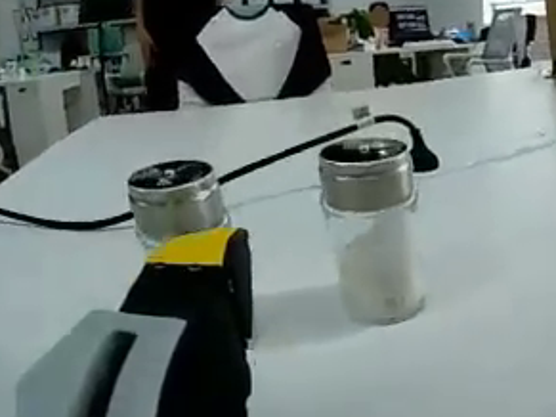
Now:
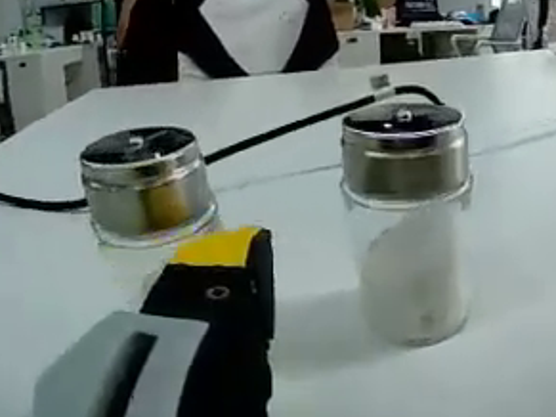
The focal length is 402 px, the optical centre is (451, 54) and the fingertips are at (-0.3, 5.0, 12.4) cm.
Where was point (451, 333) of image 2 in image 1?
[413, 314]
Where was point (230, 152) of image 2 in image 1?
[237, 174]
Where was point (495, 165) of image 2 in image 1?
[487, 176]
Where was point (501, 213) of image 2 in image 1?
[491, 217]
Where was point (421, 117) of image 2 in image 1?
[376, 149]
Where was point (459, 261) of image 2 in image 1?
[412, 257]
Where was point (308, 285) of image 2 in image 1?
[298, 280]
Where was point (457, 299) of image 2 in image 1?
[412, 286]
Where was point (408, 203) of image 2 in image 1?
[370, 213]
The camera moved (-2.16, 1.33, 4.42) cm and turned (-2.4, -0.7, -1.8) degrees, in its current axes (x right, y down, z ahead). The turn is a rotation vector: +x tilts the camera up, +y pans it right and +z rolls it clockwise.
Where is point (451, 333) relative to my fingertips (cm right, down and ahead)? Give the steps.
In image 1: (413, 314)
Lens distortion: too large to triangulate
Depth: about 13.0 cm
Right of the camera: about 0.0 cm
Down from the camera: about 11.0 cm
Offset = (right, down, depth) - fingertips = (0.0, 11.0, 13.0) - (-0.3, 5.0, 12.4) = (0.3, 6.0, 0.6) cm
Is that point where the fingertips would close? no
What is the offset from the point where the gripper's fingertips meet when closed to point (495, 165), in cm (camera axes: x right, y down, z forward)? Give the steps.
In image 1: (487, 176)
Lens distortion: small
Corrected for the turn = (487, 176) rotated by (2.4, 0.7, 1.8) degrees = (488, 159)
Parallax in x = 488 - 495 = -7 px, too small to triangulate
Depth: about 31.4 cm
Right of the camera: about 3.6 cm
Down from the camera: about 9.0 cm
Offset = (right, down, depth) - fingertips = (3.6, 9.0, 31.4) - (-0.3, 5.0, 12.4) = (3.9, 4.0, 19.0) cm
Is that point where the fingertips would close? no
